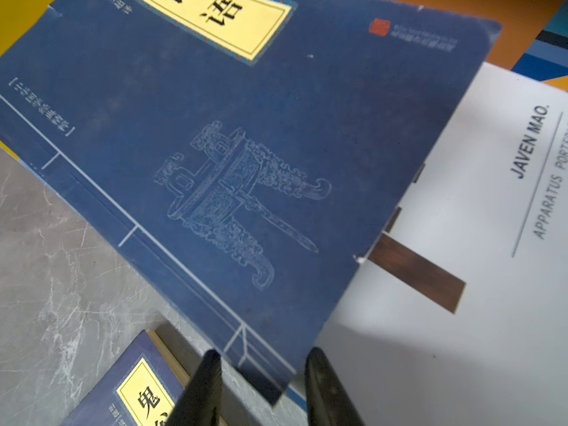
- To tow the white book closer to the centre of the photo, which side of it should the rope be tied to, left or right?
= left
- If someone accidentally deleted half the image and the white book vanished, which half went, right or left?
= right
